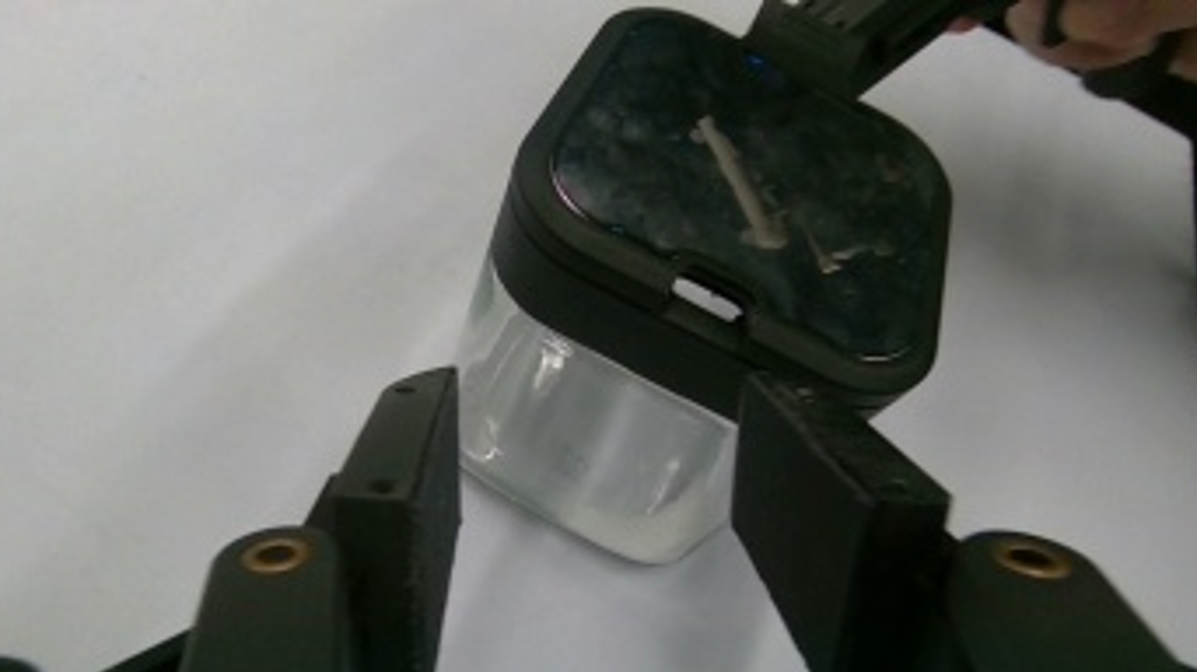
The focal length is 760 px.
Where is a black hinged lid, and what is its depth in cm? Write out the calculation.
Location: (712, 183)
Endpoints: (536, 127), (936, 336)
Apparent size = sqrt((936 - 536)**2 + (336 - 127)**2) = 451 px
Physical size ~ 7.2 cm
Depth = focal length * physical size / apparent size = 760 * 7.2 / 451 = 12.1 cm
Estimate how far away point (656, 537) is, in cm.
16.8
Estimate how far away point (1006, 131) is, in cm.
33.4
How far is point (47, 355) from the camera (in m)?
0.172
